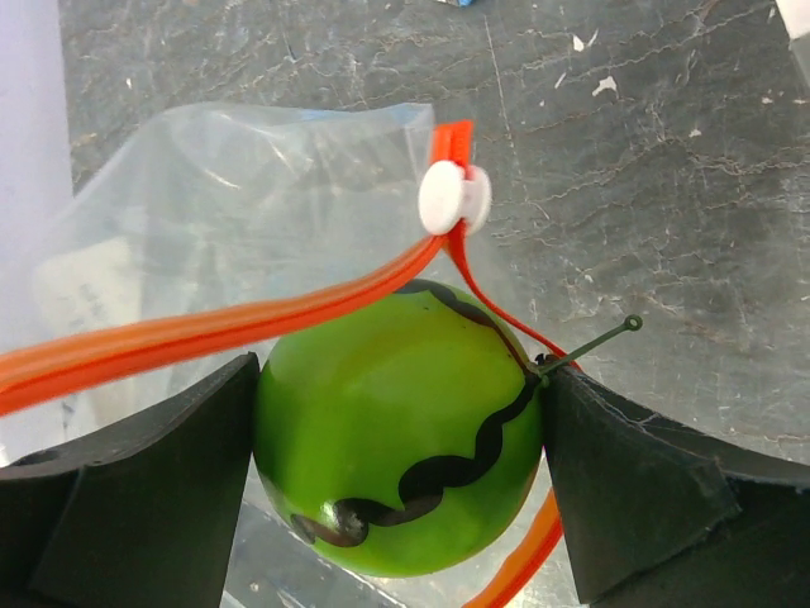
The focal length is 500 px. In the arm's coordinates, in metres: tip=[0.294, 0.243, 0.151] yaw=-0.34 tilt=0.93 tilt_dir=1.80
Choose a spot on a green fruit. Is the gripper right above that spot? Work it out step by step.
Green fruit: pixel (398, 446)
Going straight down, the gripper lands at: (398, 361)
Offset right in the image: about 0.025 m
Offset up in the image: about -0.008 m
Image right, in the arm's axes = (cos(yaw), sin(yaw)) = (cos(-0.34), sin(-0.34)) = (0.943, -0.333)
Image up, in the arm's axes = (-sin(yaw), cos(yaw)) = (0.333, 0.943)
Move = offset right * image right + offset up * image up = 0.025 * (0.943, -0.333) + (-0.008) * (0.333, 0.943) = (0.021, -0.016) m
New position = tip + move = (0.294, 0.243) + (0.021, -0.016) = (0.315, 0.227) m
Length of the move = sqrt(0.021^2 + (-0.016)^2) = 0.026 m
Lined up (within 0.02 m)? 0.026 >= 0.02, so no
